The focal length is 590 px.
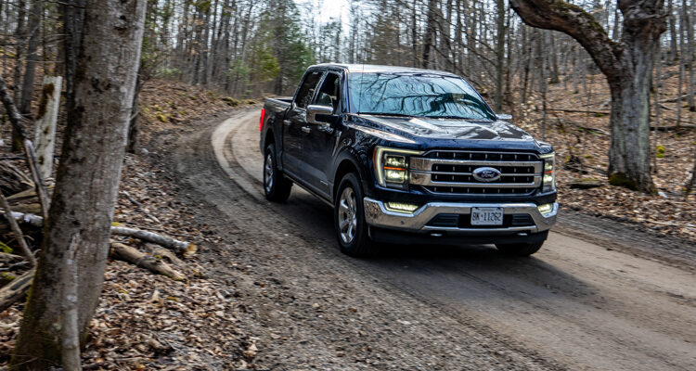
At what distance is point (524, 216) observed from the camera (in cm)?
598

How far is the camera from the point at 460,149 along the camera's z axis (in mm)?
5707

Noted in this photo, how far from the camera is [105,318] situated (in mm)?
4102

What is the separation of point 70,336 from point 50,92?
5.61 m

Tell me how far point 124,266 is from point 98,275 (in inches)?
73.0

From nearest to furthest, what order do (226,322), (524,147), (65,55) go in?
(226,322), (524,147), (65,55)

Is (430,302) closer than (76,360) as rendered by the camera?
No

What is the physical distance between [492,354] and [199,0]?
1122 centimetres

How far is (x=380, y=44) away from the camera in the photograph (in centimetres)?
2231

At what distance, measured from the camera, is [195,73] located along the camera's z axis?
4341 cm

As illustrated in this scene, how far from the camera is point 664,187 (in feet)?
42.5

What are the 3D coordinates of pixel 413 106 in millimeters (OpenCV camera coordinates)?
(779, -944, 7059)

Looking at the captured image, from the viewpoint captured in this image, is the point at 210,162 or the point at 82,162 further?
the point at 210,162

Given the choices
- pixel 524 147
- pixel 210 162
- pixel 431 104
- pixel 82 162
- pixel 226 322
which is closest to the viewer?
pixel 82 162

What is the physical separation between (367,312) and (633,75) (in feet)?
25.7

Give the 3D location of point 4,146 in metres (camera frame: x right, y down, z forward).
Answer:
(-6.71, -0.77, 11.58)

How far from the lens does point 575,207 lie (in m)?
9.81

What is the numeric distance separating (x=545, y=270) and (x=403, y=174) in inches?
74.9

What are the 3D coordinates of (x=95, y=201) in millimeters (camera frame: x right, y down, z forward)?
(-1376, 88, 3227)

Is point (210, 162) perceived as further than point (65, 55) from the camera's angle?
Yes

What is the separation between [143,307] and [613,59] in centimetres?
919

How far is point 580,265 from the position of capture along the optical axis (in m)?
6.51

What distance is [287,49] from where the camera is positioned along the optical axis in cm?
5525
